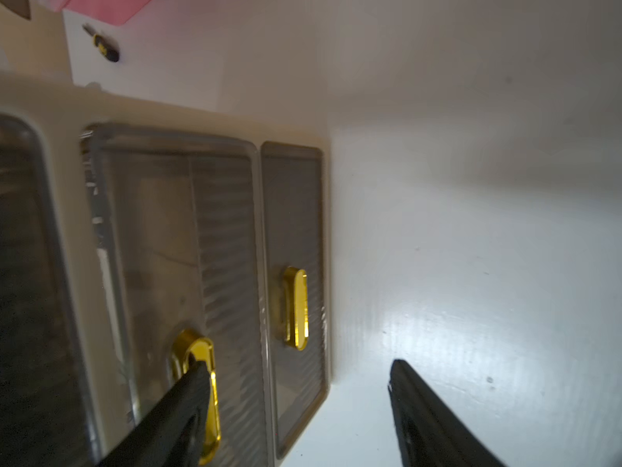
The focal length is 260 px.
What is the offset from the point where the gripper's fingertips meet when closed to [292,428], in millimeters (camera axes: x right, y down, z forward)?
(-7, 74, 83)

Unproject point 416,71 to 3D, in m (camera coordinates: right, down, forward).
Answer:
(0.061, -0.089, 0.158)

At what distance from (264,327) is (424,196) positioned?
0.120m

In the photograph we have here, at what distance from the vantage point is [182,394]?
78 mm

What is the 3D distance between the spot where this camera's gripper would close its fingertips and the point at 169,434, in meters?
0.042

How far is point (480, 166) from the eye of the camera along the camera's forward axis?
5.92 inches

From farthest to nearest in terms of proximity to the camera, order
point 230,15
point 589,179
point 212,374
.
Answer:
point 230,15 → point 589,179 → point 212,374

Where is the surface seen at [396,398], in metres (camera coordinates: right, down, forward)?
(0.030, 0.055, 0.097)

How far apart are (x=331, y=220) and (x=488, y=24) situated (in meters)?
0.133

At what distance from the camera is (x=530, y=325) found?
151 mm

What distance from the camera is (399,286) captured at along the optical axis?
18.5cm

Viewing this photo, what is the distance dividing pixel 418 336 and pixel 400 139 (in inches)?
4.81

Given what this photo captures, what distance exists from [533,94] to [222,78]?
0.228 metres

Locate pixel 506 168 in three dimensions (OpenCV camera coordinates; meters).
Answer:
(0.102, -0.032, 0.145)

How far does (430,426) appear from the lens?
2.95 inches

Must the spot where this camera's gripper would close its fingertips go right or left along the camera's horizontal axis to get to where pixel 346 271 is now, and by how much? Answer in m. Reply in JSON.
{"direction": "right", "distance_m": 0.033}

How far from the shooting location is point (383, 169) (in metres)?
0.177

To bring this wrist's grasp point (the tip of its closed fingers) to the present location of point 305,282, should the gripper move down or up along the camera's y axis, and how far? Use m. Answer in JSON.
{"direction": "up", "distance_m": 0.021}

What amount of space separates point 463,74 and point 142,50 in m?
0.338

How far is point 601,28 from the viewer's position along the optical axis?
12.1 centimetres

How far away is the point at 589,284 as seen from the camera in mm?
137

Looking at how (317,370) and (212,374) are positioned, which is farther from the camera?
(317,370)

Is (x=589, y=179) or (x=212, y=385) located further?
(x=589, y=179)

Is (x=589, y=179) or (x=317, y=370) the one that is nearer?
(x=589, y=179)

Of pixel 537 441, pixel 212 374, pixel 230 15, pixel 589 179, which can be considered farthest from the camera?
pixel 230 15

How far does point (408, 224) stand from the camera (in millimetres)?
174

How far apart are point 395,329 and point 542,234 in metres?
0.098
